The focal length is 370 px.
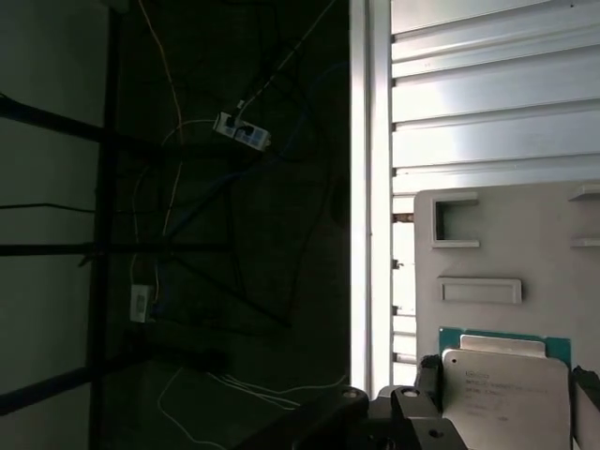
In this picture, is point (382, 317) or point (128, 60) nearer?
point (382, 317)

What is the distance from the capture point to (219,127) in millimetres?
1218

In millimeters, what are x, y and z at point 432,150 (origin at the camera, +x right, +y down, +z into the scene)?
(102, -62, 280)

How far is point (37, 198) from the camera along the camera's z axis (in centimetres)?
126.8

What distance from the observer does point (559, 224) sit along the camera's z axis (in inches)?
9.55

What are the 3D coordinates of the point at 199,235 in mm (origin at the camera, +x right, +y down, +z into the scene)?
(-331, 12, 1243)

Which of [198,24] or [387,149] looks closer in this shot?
[387,149]

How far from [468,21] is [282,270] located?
90.5 cm

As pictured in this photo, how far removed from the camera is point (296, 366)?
1092mm

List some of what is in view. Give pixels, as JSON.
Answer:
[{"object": "cpu", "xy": [511, 398]}]

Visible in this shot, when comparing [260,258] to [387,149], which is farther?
[260,258]

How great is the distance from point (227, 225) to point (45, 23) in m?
0.892

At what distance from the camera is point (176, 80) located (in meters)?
1.305

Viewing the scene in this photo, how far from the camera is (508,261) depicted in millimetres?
253

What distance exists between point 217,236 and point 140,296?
366 millimetres

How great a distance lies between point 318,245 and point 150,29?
1.027m

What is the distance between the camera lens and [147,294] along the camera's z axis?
128.4cm

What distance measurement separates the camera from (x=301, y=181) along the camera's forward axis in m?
1.113
